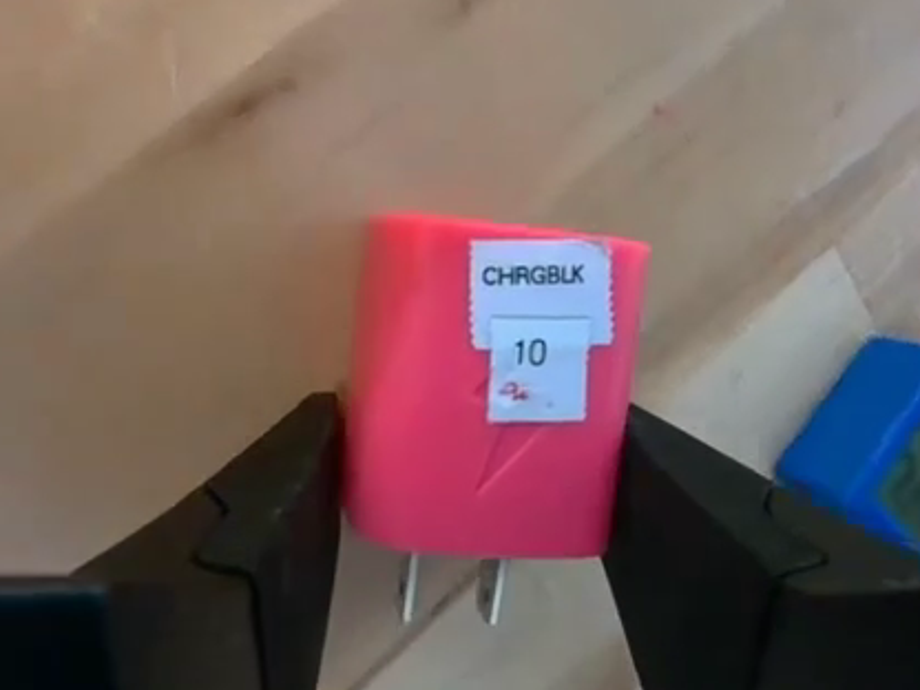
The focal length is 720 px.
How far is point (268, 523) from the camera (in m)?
0.066
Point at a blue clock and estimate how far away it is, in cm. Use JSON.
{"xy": [896, 458], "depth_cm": 12.0}
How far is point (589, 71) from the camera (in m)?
0.105
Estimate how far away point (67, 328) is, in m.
0.090
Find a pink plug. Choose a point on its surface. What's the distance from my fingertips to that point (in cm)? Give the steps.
Where the fingertips would meet: at (458, 435), depth ≈ 11.0 cm
Pink plug: at (498, 304), depth ≈ 7.9 cm
Ahead = object depth − fingertip depth = 7.9 − 11.0 = -3.1 cm
Right of the fingertips ≈ 0.2 cm
Down from the fingertips ≈ -2.0 cm
Distance = √(ahead² + right² + down²) = √((-3.1)² + 0.2² + (-2.0)²) = 3.7 cm
